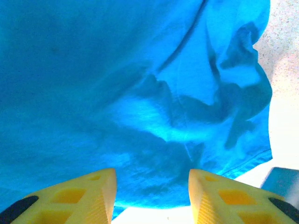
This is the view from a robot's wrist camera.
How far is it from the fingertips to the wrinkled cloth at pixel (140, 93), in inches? About 4.7in.
